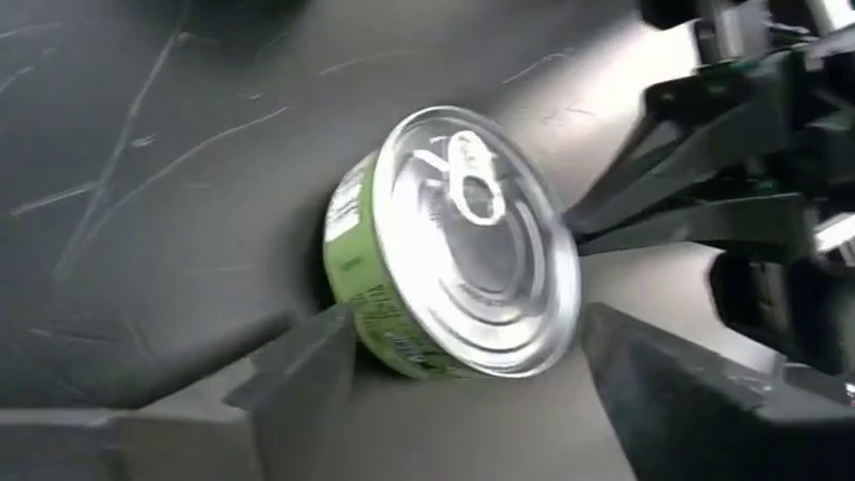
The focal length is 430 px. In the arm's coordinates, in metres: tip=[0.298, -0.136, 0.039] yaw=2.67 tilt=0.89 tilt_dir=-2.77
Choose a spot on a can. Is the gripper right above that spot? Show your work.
Can: pixel (454, 247)
Spot straight below the gripper: (446, 323)
Gap right in the picture ~ 0.007 m
Gap up in the picture ~ 0.022 m
Picture right, in the arm's axes = (cos(yaw), sin(yaw)) = (cos(2.67), sin(2.67)) = (-0.891, 0.454)
Picture up, in the arm's axes = (-sin(yaw), cos(yaw)) = (-0.454, -0.891)
Move = gap right * picture right + gap up * picture up = 0.007 * (-0.891, 0.454) + 0.022 * (-0.454, -0.891) = (-0.016, -0.016) m
New position = tip + move = (0.298, -0.136) + (-0.016, -0.016) = (0.282, -0.152) m
Length of the move = sqrt((-0.016)**2 + (-0.016)**2) = 0.023 m
Lined up (within 0.02 m)? 0.023 >= 0.02, so no
